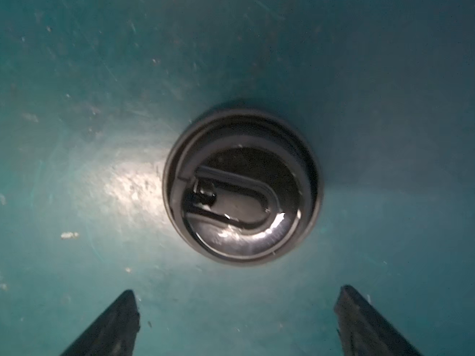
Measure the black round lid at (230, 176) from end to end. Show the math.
Real size ~ 8.4 cm
Opposite edges: (185, 131), (297, 243)
Size in the image = sqrt((297 - 185)**2 + (243 - 131)**2) = 158 px
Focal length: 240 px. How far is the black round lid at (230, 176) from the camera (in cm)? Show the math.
Distance = focal length * real size / size in the image = 240 * 8.4 / 158 = 12.8 cm
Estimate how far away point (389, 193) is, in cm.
14.0
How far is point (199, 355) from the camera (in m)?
0.18
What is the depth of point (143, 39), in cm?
12.1
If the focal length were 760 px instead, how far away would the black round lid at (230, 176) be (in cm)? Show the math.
Distance = focal length * real size / size in the image = 760 * 8.4 / 158 = 40.4 cm
